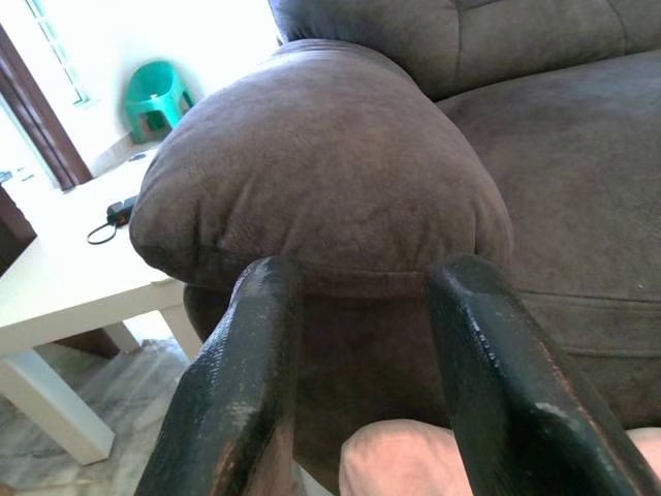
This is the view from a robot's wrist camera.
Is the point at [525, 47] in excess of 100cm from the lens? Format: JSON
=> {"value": false}
